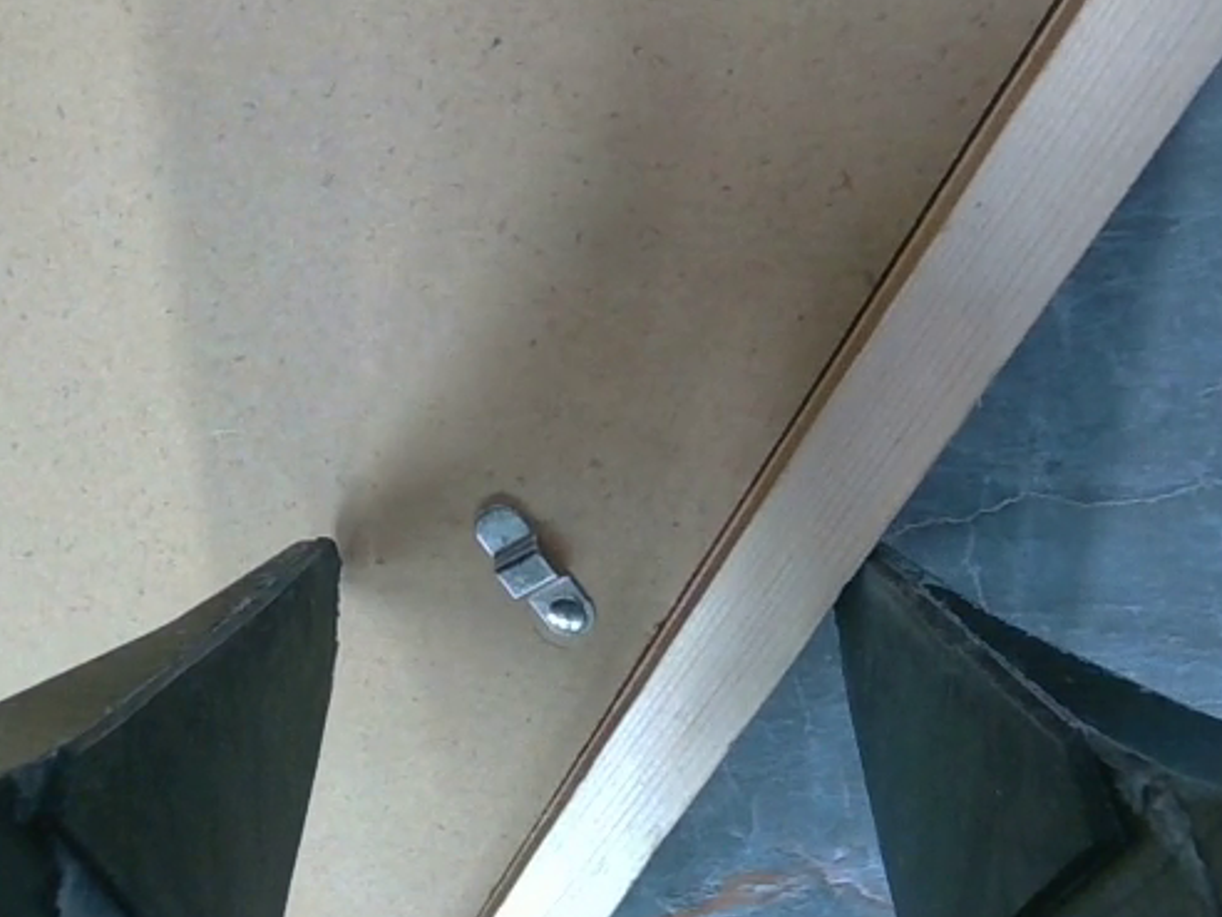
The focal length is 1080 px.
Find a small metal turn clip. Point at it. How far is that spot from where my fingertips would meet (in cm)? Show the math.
Where the fingertips would meet: pixel (586, 562), depth ≈ 15.0 cm
Small metal turn clip: pixel (530, 567), depth ≈ 15.1 cm
Ahead = object depth - fingertip depth = 15.1 - 15.0 = 0.1 cm
Right of the fingertips ≈ -0.8 cm
Down from the fingertips ≈ 0.1 cm
Straight-line distance = √(ahead² + right² + down²) = √(0.1² + (-0.8)² + 0.1²) = 0.8 cm
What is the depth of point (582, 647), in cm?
15.6
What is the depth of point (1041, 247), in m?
0.122
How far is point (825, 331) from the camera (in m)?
0.133
